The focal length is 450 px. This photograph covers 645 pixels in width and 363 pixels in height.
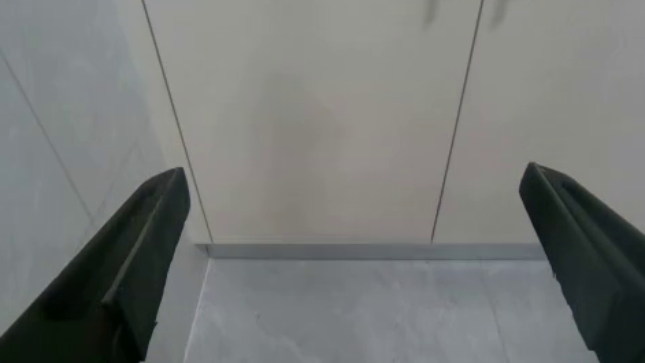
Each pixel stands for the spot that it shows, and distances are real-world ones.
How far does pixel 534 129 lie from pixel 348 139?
0.914 feet

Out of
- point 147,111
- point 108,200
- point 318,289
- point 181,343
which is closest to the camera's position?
point 108,200

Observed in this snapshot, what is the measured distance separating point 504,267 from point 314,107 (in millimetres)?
552

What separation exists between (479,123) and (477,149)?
48mm

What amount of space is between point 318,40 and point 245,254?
50.1 cm

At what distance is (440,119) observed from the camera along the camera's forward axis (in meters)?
0.654

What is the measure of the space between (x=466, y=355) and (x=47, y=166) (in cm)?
70.4

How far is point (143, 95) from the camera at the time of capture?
0.618 metres

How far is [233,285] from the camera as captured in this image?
888 mm

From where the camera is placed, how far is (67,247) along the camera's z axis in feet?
1.484

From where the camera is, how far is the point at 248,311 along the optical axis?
84.5cm

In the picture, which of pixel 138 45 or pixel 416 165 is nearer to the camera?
pixel 138 45

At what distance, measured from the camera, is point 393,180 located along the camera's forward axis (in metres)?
0.725

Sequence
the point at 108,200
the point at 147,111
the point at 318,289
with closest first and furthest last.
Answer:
the point at 108,200, the point at 147,111, the point at 318,289

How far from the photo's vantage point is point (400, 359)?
2.536 ft

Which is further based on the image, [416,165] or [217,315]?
[217,315]

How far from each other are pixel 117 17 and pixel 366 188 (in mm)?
429

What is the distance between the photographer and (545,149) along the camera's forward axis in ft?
2.264

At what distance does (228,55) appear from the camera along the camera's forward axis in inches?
23.20

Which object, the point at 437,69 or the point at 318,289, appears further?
the point at 318,289

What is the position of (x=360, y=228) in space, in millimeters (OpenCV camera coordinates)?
(67, 84, 796)

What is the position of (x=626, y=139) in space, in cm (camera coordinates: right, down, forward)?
(46.4, -6.5, 67.6)

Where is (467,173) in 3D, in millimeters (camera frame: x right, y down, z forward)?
(233, -12, 719)
